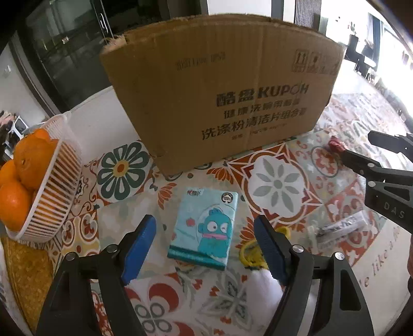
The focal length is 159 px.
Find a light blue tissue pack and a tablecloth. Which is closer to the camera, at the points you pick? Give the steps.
Light blue tissue pack: at (204, 227), depth ≈ 12.8 cm
Tablecloth: at (279, 181), depth ≈ 17.1 cm
Compare the depths: 12.8 < 17.1
Closer to the camera: light blue tissue pack
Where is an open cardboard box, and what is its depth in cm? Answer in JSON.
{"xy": [222, 98], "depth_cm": 11.0}
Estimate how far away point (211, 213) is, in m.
0.134
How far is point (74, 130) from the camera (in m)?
0.276
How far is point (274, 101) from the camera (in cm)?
12.7
